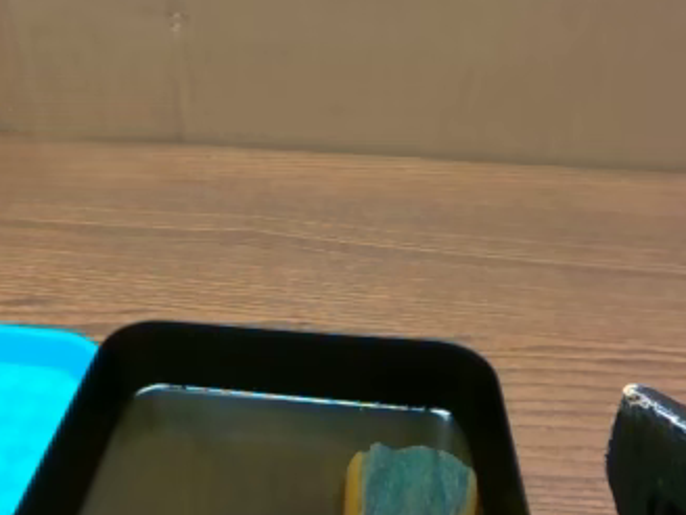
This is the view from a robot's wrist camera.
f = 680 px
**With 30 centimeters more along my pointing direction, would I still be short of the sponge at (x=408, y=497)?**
no

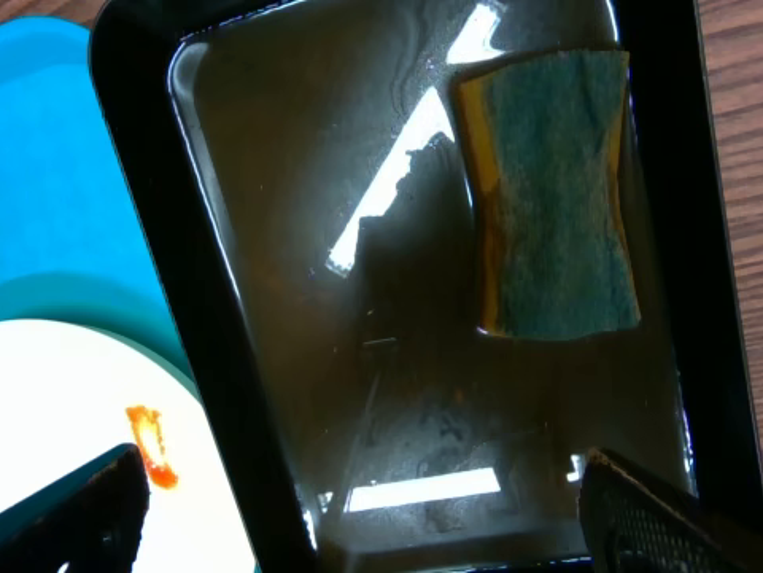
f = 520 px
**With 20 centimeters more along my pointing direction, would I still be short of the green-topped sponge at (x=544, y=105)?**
no

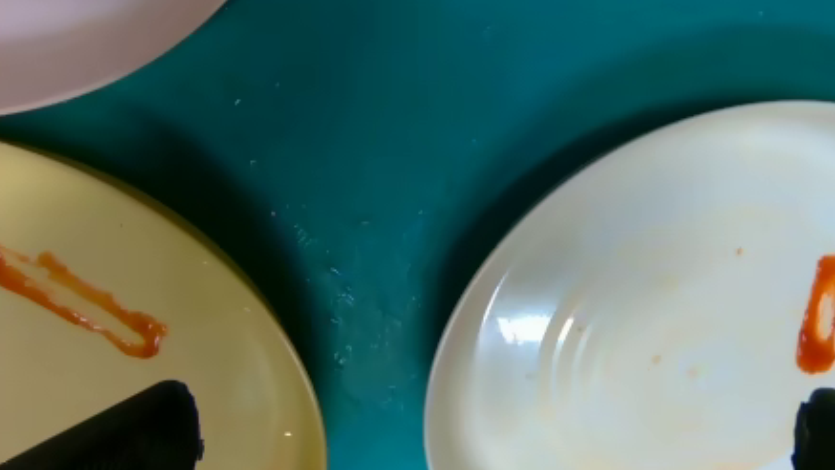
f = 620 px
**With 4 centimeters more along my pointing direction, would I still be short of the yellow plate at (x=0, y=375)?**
yes

